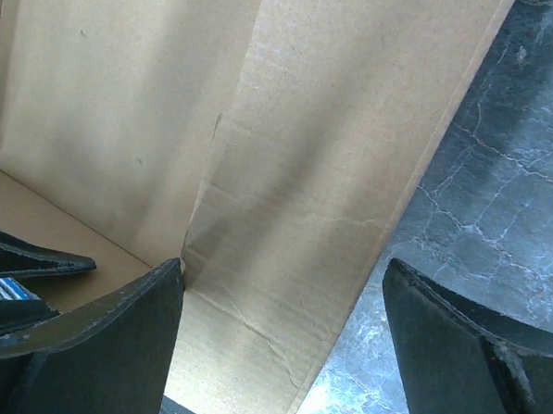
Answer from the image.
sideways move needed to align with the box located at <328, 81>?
0.013 m right
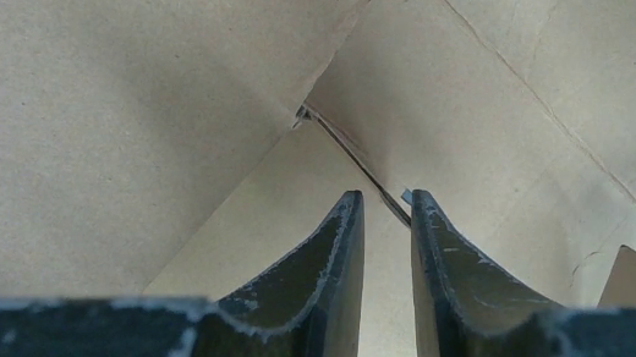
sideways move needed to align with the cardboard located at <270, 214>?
0.042 m left
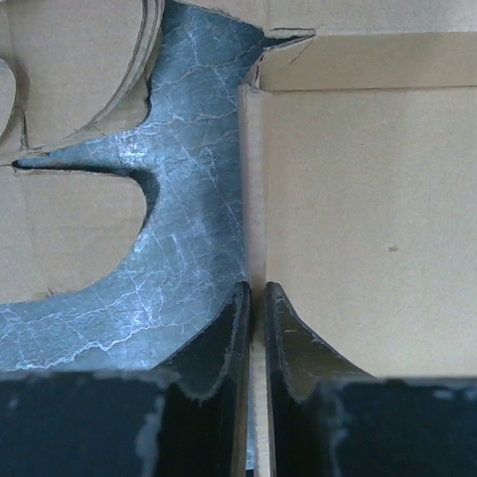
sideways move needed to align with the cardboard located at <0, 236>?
0.108 m left
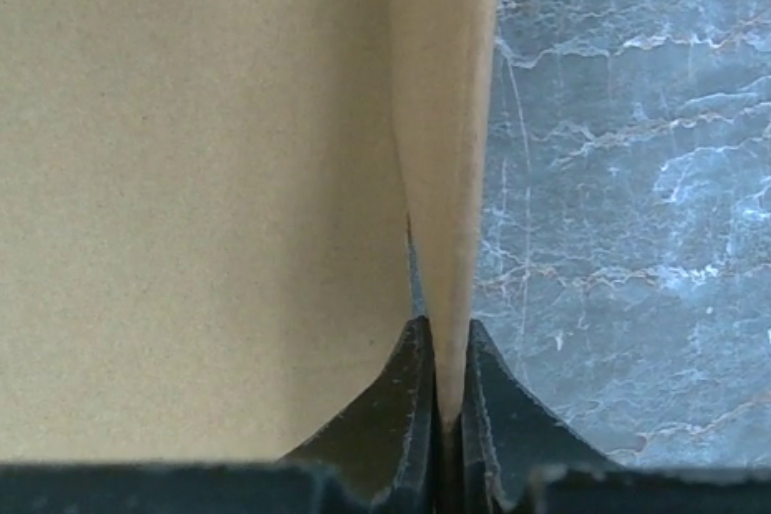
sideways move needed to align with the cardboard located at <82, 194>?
0.067 m left
